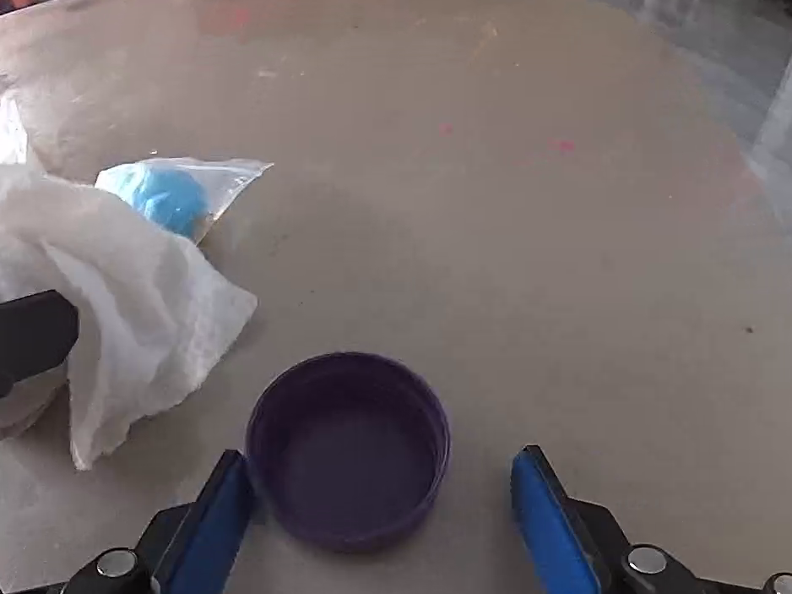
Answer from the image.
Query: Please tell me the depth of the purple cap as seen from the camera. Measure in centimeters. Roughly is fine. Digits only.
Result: 12
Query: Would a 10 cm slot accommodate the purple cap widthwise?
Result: yep
